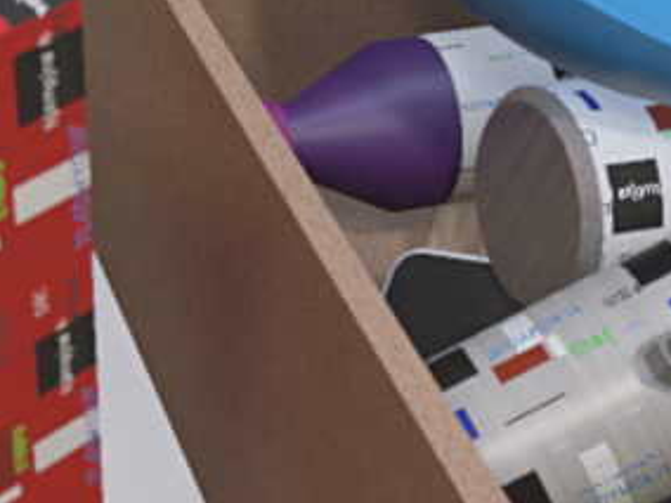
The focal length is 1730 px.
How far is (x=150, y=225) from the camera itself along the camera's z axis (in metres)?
0.56

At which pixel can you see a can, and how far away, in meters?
[667, 171], 0.527 meters

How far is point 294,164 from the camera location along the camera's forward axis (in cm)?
42.7

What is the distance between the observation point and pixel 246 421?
492 mm

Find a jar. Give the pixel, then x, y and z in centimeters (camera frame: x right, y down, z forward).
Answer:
(601, 397), at (6.9, 3.8, 46.3)

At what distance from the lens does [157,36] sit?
19.72 inches
